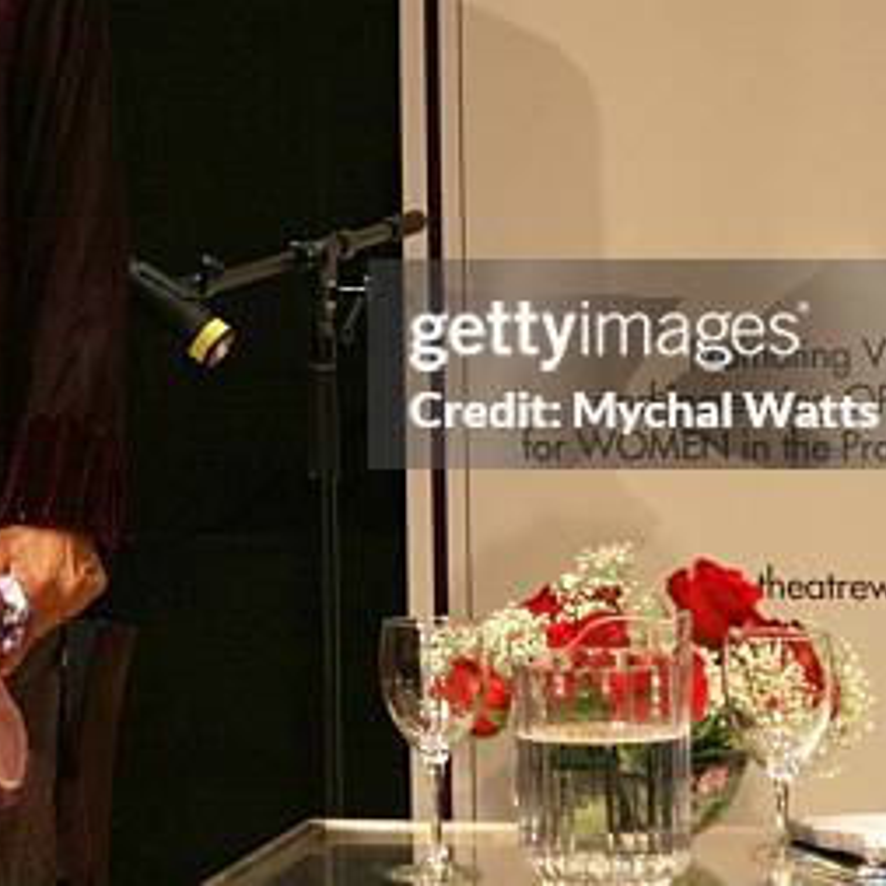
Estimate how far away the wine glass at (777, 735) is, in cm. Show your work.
Endpoints: (742, 627), (788, 885)
Actual size ≈ 21.6 cm
Size in the image = √((788 − 742)² + (885 − 627)²) = 262 px
Focal length ≈ 6120 px
Depth = focal length × actual size / size in the image = 6120 × 21.6 / 262 = 504.5 cm
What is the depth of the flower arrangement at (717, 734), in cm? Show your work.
Endpoints: (500, 607), (842, 751)
Actual size ≈ 31.4 cm
Size in the image = √((842 − 500)² + (751 − 607)²) = 371 px
Depth = focal length × actual size / size in the image = 6120 × 31.4 / 371 = 518.0 cm
